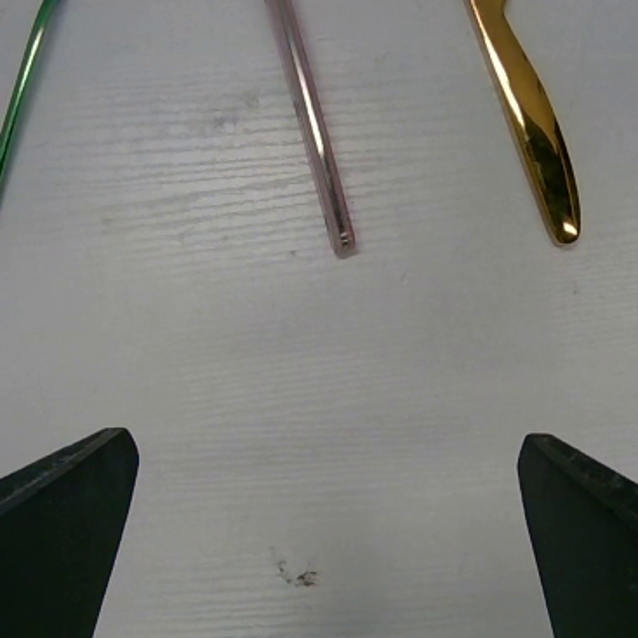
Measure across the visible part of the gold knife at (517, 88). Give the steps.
Actual size ≈ 1.6 cm
Endpoints: (500, 95), (540, 80)
Size in pixels = √((540 − 500)² + (95 − 80)²) = 43 px
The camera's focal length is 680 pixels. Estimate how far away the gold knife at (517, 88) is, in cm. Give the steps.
Distance from the camera = focal length × actual size ÷ size in pixels = 680 × 1.6 ÷ 43 = 25.3 cm
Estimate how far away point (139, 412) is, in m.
0.271
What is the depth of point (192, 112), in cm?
26.9
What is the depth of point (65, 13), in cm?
26.9
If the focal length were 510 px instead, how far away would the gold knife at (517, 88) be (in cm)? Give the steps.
Distance from the camera = focal length × actual size ÷ size in pixels = 510 × 1.6 ÷ 43 = 19.0 cm
